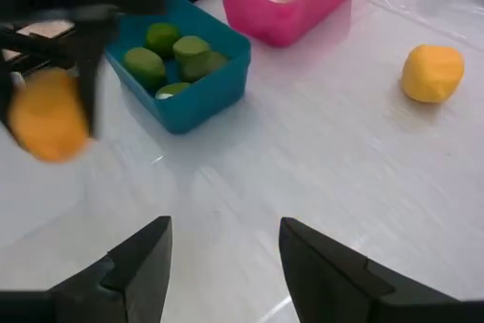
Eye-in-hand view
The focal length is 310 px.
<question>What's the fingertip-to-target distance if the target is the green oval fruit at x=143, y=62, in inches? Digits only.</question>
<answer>12.6</answer>
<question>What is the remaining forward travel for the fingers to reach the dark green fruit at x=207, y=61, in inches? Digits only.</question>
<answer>10.9</answer>
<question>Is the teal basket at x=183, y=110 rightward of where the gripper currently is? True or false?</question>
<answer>false</answer>
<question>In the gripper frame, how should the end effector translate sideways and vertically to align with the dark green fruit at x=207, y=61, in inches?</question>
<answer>0.1 to the left and 2.0 up</answer>
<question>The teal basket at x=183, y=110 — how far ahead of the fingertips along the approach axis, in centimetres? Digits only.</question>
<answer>23.5</answer>
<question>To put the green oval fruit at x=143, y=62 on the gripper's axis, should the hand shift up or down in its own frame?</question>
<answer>up</answer>
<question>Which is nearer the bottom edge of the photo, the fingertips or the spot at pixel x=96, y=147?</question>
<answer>the fingertips</answer>
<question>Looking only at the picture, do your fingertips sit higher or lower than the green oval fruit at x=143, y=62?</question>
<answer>lower</answer>
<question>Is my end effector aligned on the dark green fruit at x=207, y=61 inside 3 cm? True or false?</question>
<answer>false</answer>
